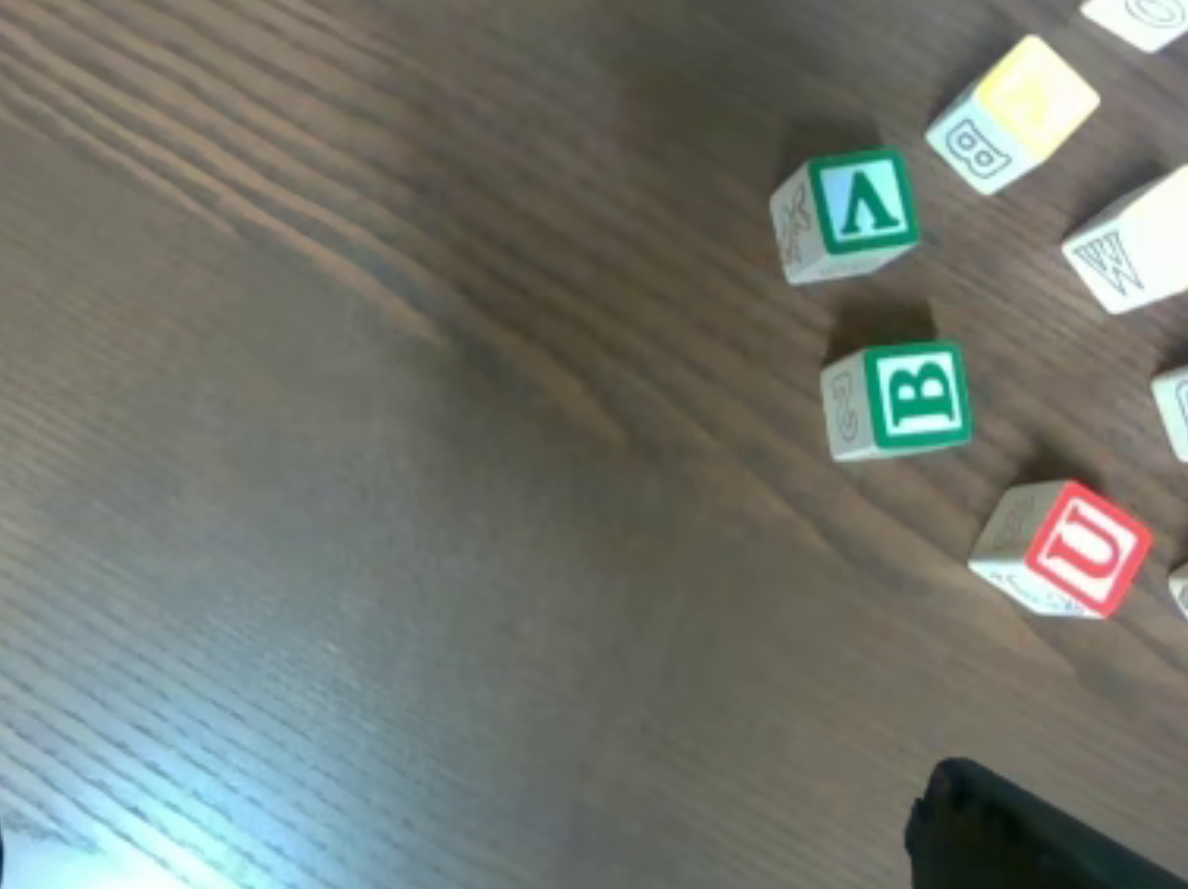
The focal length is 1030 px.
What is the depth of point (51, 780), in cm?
30.0
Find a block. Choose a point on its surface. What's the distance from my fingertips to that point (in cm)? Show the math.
Where the fingertips would meet: at (436, 821), depth ≈ 9.5 cm
Block: at (1023, 108), depth ≈ 30.7 cm
Ahead = object depth − fingertip depth = 30.7 − 9.5 = 21.2 cm
Right of the fingertips ≈ 17.6 cm
Down from the fingertips ≈ -14.0 cm
Straight-line distance = √(ahead² + right² + down²) = √(21.2² + 17.6² + (-14.0)²) = 30.9 cm
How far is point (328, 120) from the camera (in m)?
0.326
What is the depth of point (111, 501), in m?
0.309
